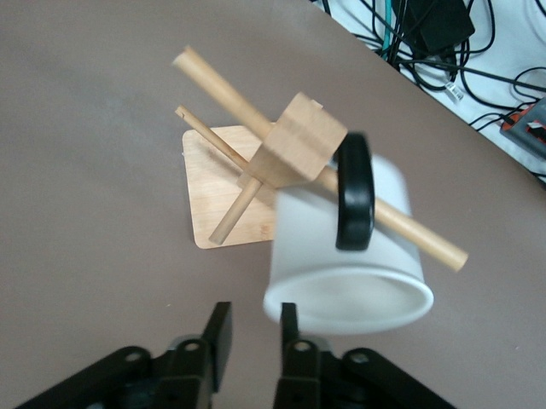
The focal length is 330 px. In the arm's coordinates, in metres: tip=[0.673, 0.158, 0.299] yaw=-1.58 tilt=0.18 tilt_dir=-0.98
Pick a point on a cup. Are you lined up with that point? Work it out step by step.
Cup: at (372, 290)
Where the gripper would land: (237, 256)
Offset right in the image ≈ 0.070 m
Offset up in the image ≈ 0.014 m (as if seen from straight overhead; perspective puts the point's pixel below the landing spot)
Image right, in the arm's axes = (cos(yaw), sin(yaw)) = (cos(-1.58), sin(-1.58)) = (-0.009, -1.000)
Image up, in the arm's axes = (-sin(yaw), cos(yaw)) = (1.000, -0.009)
Move = offset right * image right + offset up * image up = 0.070 * (-0.009, -1.000) + 0.014 * (1.000, -0.009) = (0.013, -0.070) m
Target = tip + move = (0.673, 0.158) + (0.013, -0.070) = (0.686, 0.088) m
Distance to move = sqrt(0.013^2 + (-0.070)^2) = 0.071 m
Lined up (within 0.02 m)? 0.071 >= 0.02, so no
